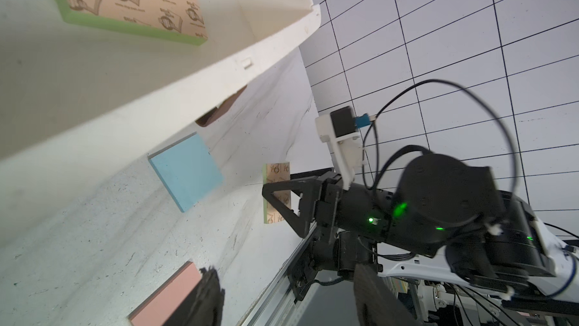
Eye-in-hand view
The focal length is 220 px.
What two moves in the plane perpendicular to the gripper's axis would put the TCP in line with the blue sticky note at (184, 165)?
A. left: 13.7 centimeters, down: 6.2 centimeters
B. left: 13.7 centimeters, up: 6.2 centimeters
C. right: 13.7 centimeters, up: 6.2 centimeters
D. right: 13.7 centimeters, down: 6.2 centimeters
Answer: A. left: 13.7 centimeters, down: 6.2 centimeters
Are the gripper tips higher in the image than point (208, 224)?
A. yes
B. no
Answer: B. no
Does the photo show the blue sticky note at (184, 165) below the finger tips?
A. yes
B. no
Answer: B. no
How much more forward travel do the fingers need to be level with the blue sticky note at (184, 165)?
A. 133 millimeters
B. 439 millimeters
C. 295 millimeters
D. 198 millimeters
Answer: D. 198 millimeters
